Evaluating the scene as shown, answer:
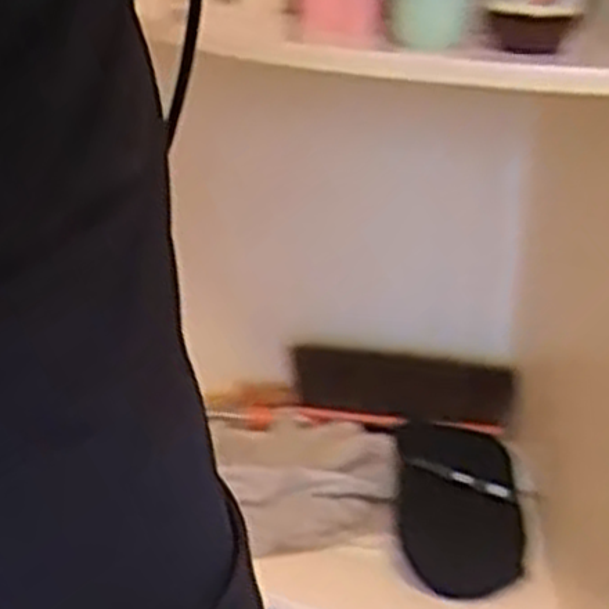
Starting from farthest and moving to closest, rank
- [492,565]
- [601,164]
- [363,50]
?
[601,164] → [492,565] → [363,50]

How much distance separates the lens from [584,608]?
1.300 metres

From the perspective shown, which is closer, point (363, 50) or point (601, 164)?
point (363, 50)

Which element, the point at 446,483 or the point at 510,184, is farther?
the point at 510,184

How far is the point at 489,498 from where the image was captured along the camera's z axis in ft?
3.519

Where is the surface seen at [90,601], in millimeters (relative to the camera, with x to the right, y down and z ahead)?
(-53, 74, 277)

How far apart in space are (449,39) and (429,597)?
51.0 centimetres

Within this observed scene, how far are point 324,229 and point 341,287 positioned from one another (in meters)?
0.070

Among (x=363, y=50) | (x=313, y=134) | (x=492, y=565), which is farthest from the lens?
(x=313, y=134)

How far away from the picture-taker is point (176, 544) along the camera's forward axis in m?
0.278

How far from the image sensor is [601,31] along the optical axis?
966 mm

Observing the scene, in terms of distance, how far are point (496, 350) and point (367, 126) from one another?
0.303m

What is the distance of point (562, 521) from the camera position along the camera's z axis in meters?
1.377

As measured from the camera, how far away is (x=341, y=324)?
1268 millimetres

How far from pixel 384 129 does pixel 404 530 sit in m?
0.426

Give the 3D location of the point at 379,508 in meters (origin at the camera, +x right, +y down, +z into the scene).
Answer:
(0.078, 0.209, 1.123)

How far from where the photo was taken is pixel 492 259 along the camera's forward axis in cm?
127.1

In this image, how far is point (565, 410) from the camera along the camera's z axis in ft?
4.570

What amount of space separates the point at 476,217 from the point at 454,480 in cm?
32.1

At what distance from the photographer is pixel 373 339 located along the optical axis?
127.0 cm

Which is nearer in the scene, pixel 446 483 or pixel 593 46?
pixel 593 46

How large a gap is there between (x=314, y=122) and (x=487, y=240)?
253 millimetres

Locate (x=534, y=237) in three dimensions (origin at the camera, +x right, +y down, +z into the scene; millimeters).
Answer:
(304, -89, 1438)
